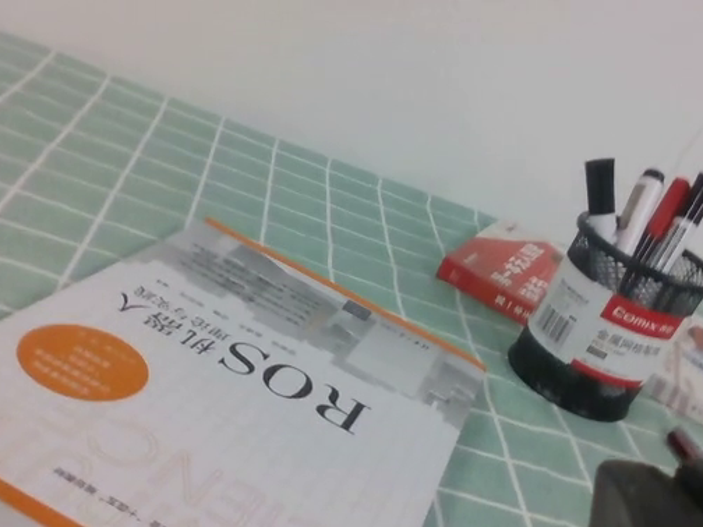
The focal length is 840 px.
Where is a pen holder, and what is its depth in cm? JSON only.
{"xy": [603, 326], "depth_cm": 49.4}
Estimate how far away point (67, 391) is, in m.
0.329
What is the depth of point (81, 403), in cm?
32.6
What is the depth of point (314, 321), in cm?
45.5
